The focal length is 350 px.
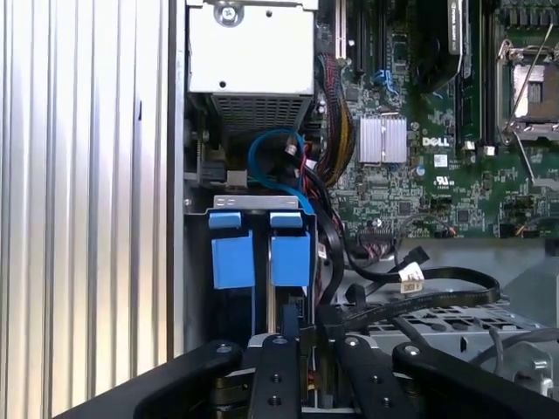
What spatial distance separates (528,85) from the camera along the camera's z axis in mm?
330

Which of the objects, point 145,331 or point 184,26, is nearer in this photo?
point 184,26

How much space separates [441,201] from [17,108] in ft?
1.34

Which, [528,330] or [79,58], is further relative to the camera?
[79,58]

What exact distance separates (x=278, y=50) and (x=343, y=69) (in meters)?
0.17

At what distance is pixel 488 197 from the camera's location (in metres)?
0.33

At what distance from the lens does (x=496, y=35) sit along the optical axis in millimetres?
328

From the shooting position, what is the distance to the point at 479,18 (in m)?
0.31

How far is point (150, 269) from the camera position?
1.080ft

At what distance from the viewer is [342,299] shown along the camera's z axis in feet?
1.03

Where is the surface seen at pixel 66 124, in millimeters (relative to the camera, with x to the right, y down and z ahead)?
(-202, -84, 324)

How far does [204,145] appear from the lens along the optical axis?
0.652 feet

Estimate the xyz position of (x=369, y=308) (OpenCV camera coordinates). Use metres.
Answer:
(0.051, 0.054, 0.196)

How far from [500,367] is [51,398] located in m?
0.38

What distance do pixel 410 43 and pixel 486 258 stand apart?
22.3cm

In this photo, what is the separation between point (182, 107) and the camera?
0.539 ft

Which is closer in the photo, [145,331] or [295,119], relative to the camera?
[295,119]

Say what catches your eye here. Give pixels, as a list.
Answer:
- blue wire (272, 147)
